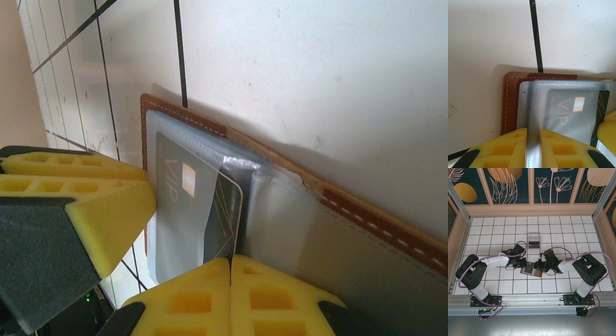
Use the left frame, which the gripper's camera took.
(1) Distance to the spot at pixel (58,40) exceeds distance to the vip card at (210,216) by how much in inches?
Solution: 7.0
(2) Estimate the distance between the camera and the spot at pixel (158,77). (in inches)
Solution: 5.1
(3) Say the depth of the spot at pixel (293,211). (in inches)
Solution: 3.1
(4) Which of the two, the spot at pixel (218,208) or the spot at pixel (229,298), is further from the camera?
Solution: spot at pixel (218,208)
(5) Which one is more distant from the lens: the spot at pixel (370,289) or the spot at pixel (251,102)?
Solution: spot at pixel (251,102)
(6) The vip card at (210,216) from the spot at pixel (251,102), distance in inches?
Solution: 1.7
